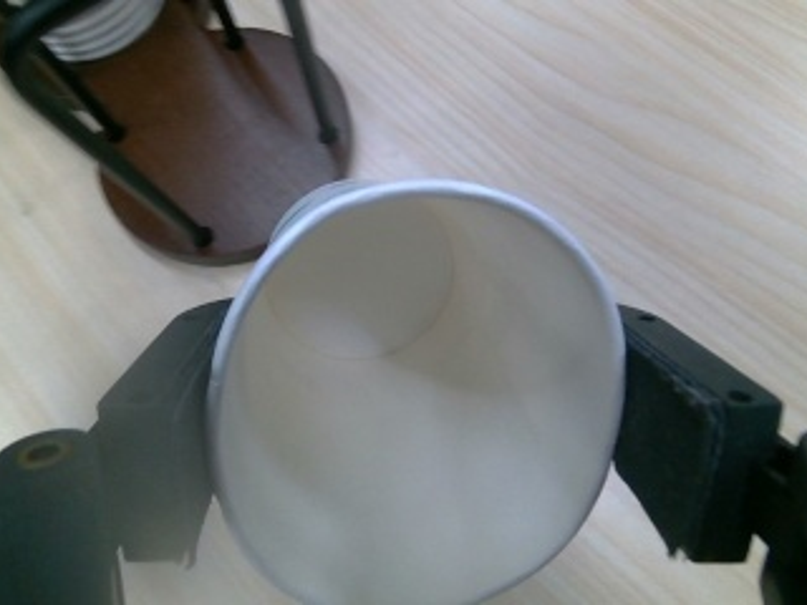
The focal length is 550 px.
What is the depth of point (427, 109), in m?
0.228
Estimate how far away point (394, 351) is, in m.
0.161
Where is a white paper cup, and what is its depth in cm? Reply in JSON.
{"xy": [414, 386], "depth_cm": 14.1}
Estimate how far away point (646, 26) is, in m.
0.227
